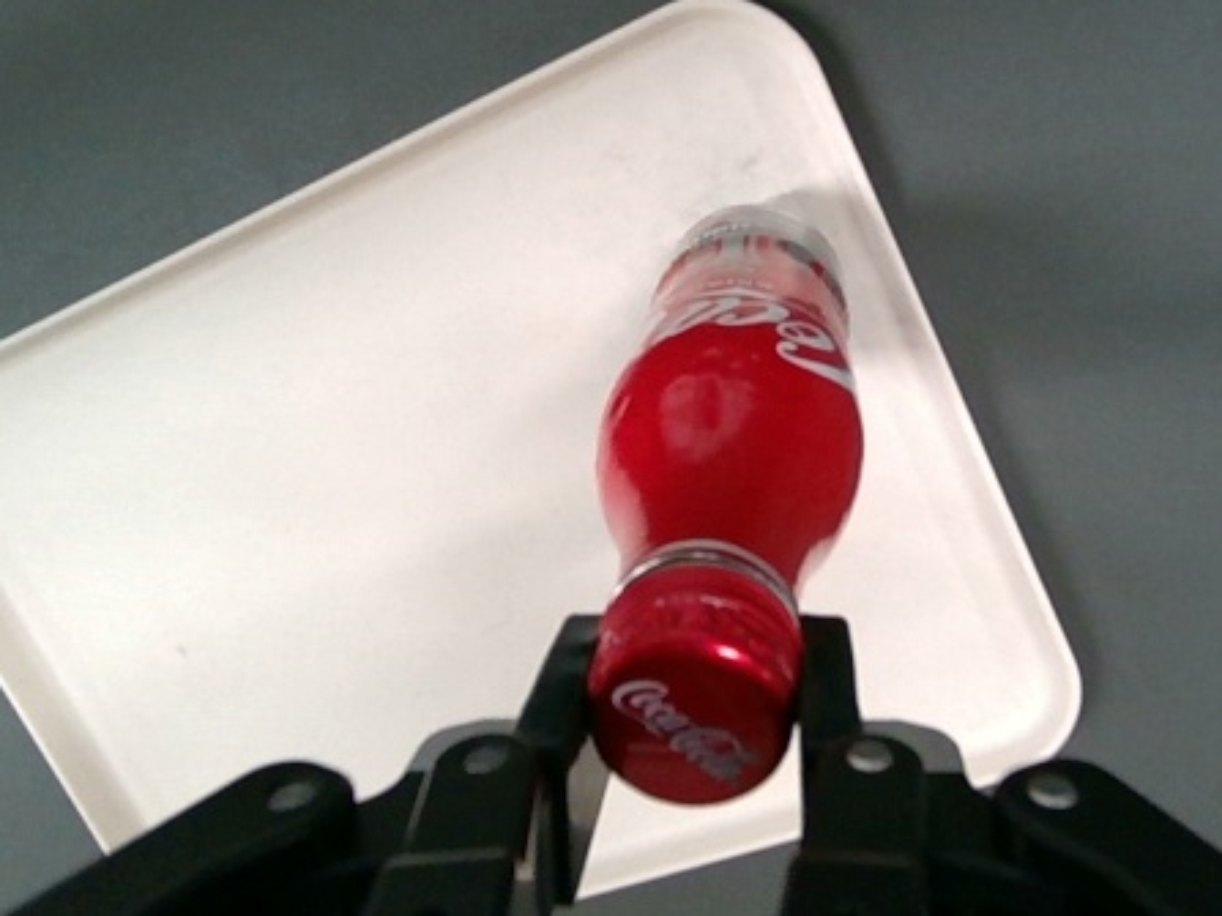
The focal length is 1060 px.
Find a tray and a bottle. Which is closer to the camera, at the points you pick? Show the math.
Tray: pixel (280, 509), depth ≈ 36.4 cm
Bottle: pixel (731, 422), depth ≈ 17.8 cm
Depths: 17.8 < 36.4
Closer to the camera: bottle
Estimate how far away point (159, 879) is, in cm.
9.0
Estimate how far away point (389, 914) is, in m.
0.078
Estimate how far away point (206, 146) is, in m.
0.337
